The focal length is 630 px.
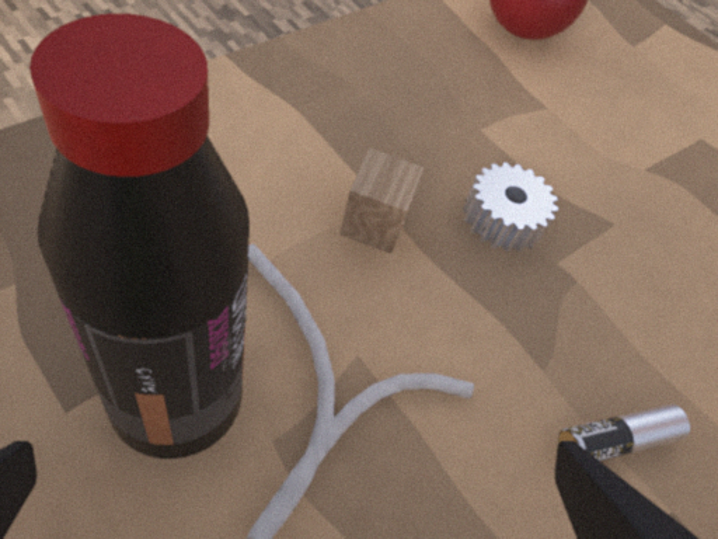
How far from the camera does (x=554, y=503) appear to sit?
0.232 meters

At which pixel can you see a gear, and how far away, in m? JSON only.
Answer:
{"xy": [505, 215], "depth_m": 0.286}

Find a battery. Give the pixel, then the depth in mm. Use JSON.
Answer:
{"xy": [630, 431], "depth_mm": 238}

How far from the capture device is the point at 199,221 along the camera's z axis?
132 millimetres

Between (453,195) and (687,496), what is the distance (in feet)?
0.531

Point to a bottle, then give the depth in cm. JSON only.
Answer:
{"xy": [143, 229], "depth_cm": 12.5}

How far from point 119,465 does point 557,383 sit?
170 mm

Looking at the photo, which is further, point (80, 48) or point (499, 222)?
point (499, 222)

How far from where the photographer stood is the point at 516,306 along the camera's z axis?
28.0 centimetres

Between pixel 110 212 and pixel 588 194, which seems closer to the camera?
pixel 110 212

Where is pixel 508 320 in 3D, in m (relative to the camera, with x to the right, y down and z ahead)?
(0.065, 0.022, 0.275)

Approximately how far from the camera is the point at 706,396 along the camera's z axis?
26.9 centimetres

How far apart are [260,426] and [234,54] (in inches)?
8.30

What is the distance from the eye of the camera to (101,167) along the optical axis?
113mm

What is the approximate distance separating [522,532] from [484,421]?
41mm

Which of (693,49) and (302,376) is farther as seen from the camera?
(693,49)

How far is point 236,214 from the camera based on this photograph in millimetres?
144

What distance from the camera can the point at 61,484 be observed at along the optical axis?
20.7 cm

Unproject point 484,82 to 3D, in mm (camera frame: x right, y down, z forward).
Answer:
(73, -109, 368)

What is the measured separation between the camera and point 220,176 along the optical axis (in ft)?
0.450

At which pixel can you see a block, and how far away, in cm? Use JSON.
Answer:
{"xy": [380, 200], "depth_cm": 26.1}
